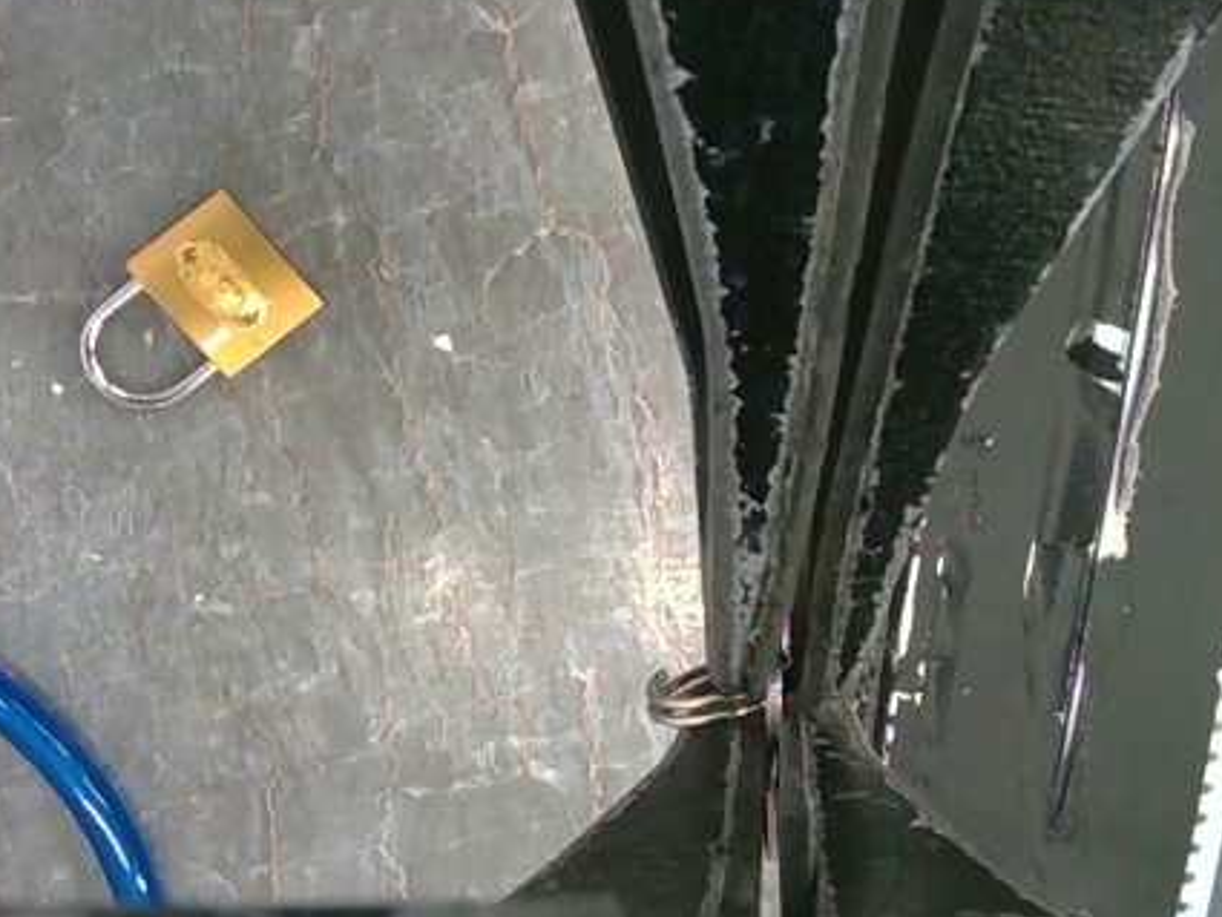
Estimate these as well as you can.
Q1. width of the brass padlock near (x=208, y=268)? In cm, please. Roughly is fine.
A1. 4 cm

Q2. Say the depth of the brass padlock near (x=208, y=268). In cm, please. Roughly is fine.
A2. 31 cm

